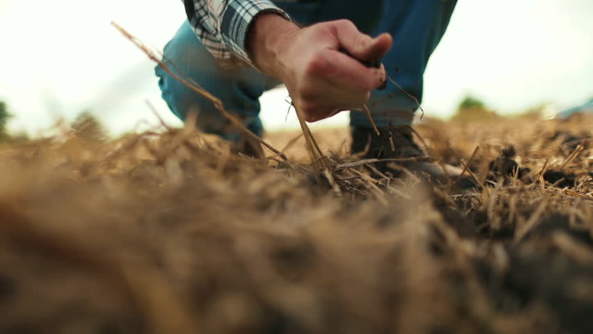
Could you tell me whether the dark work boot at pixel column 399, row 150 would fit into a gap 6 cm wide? no
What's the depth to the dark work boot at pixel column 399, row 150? 87.9 cm, roughly.
